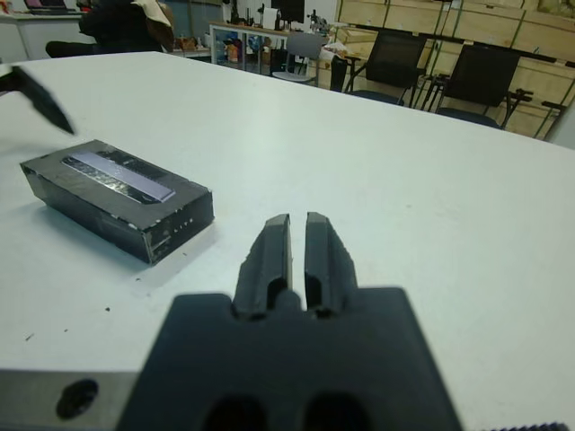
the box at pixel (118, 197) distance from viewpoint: 159 millimetres.
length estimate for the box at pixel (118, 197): 123 millimetres.
